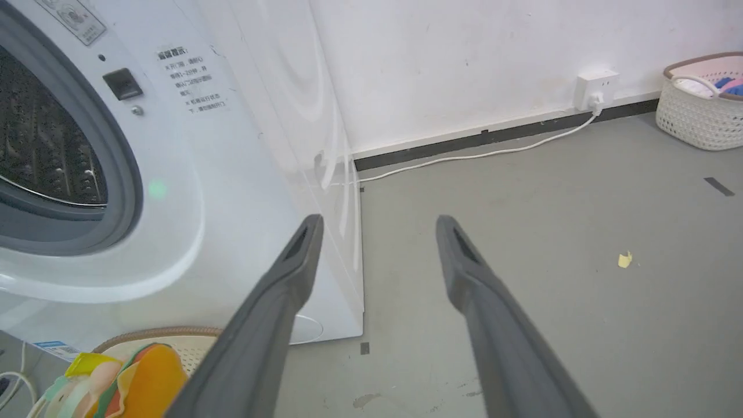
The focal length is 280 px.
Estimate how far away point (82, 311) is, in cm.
40.7
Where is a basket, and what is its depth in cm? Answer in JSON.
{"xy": [682, 112], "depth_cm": 66.4}
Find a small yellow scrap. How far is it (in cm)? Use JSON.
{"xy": [625, 259], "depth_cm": 51.5}
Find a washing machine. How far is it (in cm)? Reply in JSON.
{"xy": [176, 152], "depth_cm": 26.5}
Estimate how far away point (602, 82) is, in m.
0.725
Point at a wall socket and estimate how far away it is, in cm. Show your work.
Location: (597, 82)
Endpoints: (575, 92), (617, 87)
Apparent size = √((617 - 575)² + (92 - 87)²) = 42 px
Actual size ≈ 11.1 cm
Distance = focal length × actual size / apparent size = 280 × 11.1 / 42 = 74.0 cm
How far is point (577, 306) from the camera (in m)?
0.477
